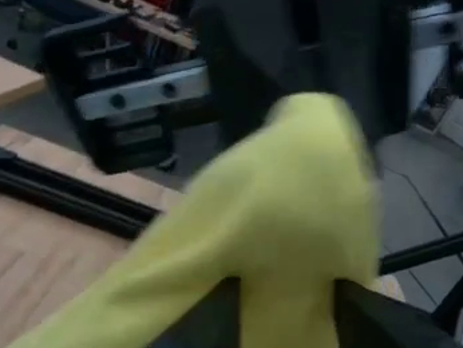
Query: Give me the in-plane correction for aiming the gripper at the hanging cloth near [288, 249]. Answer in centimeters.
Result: About 0.3cm to the left and 1.6cm up.
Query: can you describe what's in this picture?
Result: a blurry close-up of a yellow cloth held up by a black gripper, with a wooden surface on the left and a grey floor behind.
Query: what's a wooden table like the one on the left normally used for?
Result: putting or working on things
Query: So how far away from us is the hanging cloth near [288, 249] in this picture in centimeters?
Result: The camera is 10.1cm from the hanging cloth near [288, 249].
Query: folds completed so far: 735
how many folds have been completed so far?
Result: 735 folds
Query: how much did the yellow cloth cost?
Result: i can't tell its price from the photo.
